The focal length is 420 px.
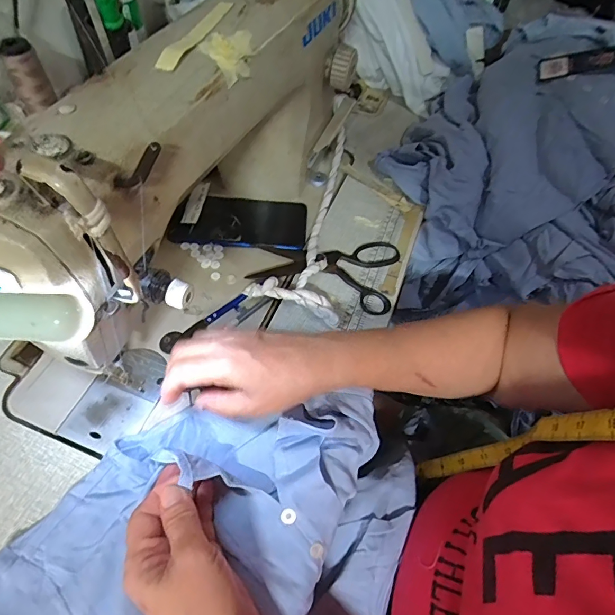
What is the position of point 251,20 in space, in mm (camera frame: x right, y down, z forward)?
(-44, -225, 328)

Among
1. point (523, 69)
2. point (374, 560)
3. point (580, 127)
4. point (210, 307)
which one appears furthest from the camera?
point (523, 69)

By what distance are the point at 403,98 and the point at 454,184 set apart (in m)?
0.241

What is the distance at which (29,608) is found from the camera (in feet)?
0.904

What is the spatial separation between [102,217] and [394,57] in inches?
23.57

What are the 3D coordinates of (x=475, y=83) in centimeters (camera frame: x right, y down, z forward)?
(26.5, -35.3, 66.1)

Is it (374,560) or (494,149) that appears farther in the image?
(494,149)

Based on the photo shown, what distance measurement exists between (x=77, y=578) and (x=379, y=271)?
0.377 metres

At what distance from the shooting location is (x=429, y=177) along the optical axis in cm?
52.4

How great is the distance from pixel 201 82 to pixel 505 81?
516 millimetres

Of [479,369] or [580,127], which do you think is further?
[580,127]

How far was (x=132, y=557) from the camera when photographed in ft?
0.849

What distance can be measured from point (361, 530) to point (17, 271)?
331 mm

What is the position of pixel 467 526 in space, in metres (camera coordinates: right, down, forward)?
(0.126, 0.173, 0.331)

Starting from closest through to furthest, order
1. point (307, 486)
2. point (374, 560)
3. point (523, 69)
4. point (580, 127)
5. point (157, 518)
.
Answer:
1. point (157, 518)
2. point (307, 486)
3. point (374, 560)
4. point (580, 127)
5. point (523, 69)

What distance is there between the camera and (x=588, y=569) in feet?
0.705

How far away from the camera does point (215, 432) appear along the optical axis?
13.86 inches

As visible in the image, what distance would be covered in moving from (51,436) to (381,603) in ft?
1.018

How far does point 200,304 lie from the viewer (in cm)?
42.7

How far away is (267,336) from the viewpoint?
328mm

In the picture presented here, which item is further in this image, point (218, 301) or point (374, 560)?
point (218, 301)

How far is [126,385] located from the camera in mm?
375

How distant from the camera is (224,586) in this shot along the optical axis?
9.72 inches
